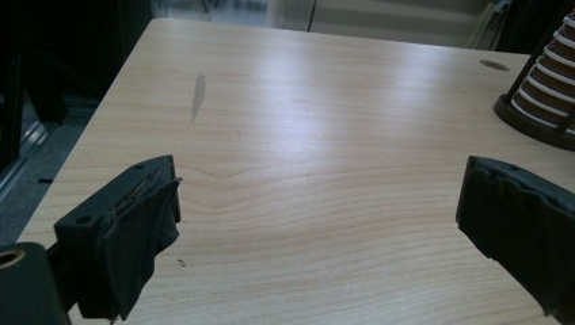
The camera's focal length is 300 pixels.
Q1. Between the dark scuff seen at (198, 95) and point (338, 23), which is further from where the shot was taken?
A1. point (338, 23)

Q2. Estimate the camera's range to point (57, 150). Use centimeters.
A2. 123.8 cm

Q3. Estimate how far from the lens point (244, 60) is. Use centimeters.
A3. 34.9 cm

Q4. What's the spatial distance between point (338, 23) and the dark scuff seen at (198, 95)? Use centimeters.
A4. 151.5 cm

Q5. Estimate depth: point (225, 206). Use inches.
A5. 6.7 in

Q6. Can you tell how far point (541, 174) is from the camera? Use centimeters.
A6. 24.5 cm

